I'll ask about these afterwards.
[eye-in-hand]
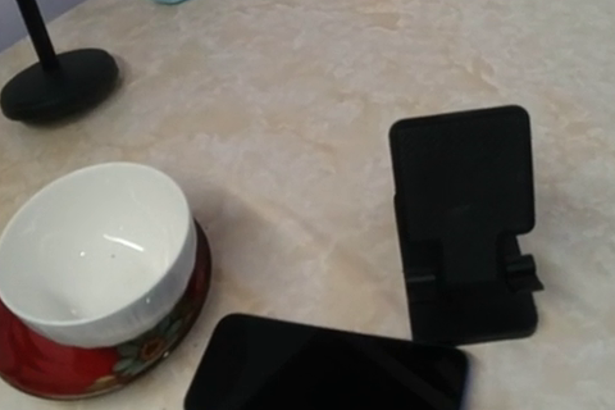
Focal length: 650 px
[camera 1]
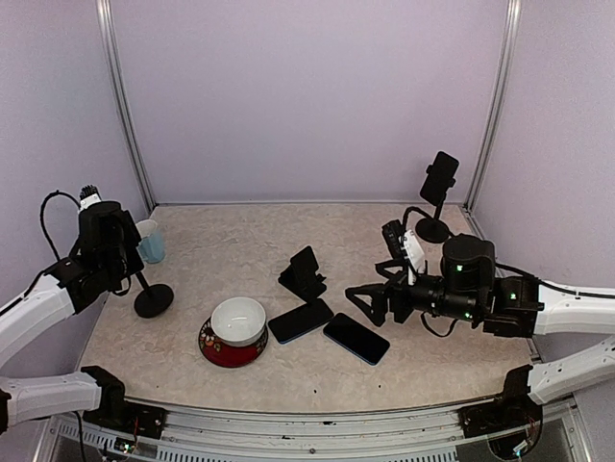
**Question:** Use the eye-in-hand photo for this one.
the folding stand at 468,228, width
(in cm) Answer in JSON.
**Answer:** {"value_cm": 7.0}

